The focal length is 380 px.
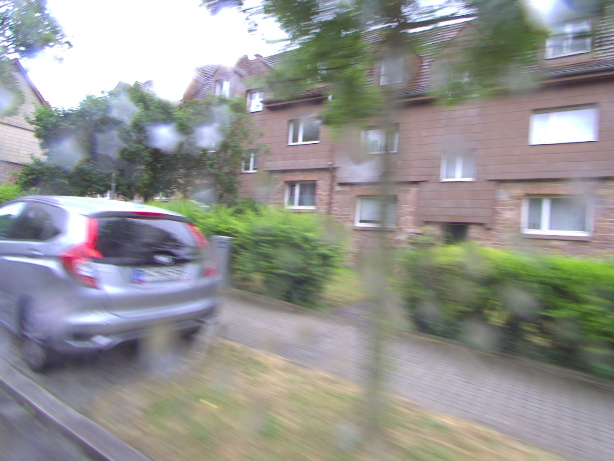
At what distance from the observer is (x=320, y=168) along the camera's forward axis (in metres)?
15.7

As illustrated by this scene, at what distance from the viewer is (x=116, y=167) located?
1354cm

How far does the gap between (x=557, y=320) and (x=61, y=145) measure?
13.7 metres

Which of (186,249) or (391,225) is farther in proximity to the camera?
(186,249)

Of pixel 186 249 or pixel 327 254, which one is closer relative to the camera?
pixel 186 249

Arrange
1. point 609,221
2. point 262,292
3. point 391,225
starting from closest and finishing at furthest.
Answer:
1. point 391,225
2. point 262,292
3. point 609,221

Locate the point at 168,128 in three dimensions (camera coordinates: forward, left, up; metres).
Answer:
(13.21, 4.66, 3.30)

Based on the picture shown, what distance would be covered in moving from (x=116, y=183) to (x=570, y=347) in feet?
41.8

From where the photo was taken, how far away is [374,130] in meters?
2.58

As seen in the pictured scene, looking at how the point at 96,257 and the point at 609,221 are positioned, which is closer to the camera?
the point at 96,257

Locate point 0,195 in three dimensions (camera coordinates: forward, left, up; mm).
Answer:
(13930, 10656, 1153)

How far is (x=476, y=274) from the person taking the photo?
16.6 feet

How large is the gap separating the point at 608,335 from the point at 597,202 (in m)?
7.89

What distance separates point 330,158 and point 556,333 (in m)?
11.6

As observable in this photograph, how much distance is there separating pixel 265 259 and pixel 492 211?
8.39 m

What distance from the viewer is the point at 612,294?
13.6 ft

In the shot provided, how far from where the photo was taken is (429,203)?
1313 centimetres

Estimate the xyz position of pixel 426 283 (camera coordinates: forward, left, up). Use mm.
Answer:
(5635, -1819, -776)

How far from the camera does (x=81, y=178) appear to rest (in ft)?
40.1

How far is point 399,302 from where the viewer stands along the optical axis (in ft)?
18.9

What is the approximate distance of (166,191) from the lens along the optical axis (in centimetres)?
1450

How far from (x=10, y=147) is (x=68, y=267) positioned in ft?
118

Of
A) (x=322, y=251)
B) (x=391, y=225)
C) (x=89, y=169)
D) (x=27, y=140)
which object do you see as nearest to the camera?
(x=391, y=225)
